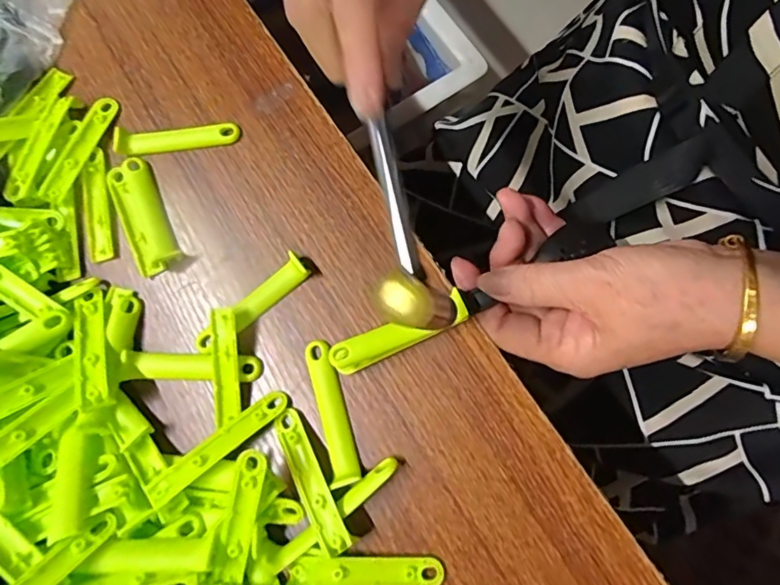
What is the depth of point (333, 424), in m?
0.279
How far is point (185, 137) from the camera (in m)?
0.334
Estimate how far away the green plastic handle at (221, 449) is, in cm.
27.5
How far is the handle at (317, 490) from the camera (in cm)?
27.2
